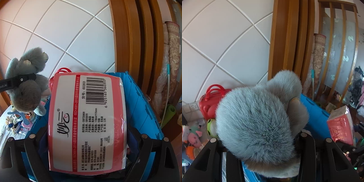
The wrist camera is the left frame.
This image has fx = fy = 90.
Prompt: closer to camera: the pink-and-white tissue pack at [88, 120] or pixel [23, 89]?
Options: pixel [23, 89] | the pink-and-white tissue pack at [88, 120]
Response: the pink-and-white tissue pack at [88, 120]

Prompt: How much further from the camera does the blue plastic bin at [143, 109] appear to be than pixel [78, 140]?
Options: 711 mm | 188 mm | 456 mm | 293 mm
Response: 188 mm

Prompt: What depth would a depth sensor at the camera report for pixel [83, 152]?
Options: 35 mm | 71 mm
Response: 71 mm

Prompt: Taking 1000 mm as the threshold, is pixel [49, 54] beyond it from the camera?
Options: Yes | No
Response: No

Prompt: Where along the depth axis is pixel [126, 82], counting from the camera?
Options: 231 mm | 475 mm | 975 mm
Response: 475 mm

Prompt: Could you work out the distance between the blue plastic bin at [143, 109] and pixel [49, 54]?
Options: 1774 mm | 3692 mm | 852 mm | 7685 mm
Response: 852 mm

